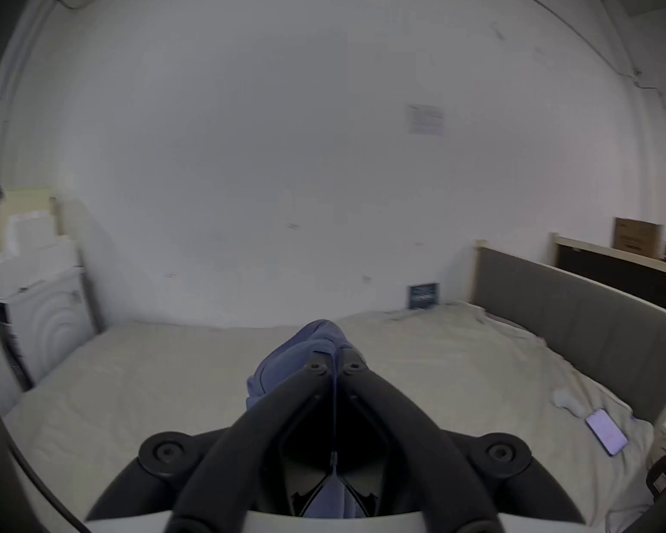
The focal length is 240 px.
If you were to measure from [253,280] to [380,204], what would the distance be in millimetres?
686

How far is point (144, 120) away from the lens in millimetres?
830

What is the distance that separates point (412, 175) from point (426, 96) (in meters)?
0.44

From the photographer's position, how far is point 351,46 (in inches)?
33.78

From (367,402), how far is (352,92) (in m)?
1.21

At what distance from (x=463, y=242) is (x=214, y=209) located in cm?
125.8

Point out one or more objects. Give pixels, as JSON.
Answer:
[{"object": "shirt", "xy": [299, 345]}]

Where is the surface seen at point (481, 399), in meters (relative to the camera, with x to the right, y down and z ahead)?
(0.415, 0.387, 0.547)

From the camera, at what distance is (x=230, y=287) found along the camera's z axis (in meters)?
1.09

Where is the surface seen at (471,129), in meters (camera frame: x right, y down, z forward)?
(0.748, -0.719, 1.024)

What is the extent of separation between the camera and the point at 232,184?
3.230ft

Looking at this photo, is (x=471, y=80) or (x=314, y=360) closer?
(x=314, y=360)

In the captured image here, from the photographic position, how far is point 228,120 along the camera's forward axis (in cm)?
90.4

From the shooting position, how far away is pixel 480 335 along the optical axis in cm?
83.7

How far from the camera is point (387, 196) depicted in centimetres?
107.9

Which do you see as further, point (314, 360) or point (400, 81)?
point (400, 81)

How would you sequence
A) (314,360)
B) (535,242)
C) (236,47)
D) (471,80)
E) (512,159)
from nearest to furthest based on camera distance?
(314,360), (236,47), (471,80), (512,159), (535,242)

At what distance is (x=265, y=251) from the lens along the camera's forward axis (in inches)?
42.25
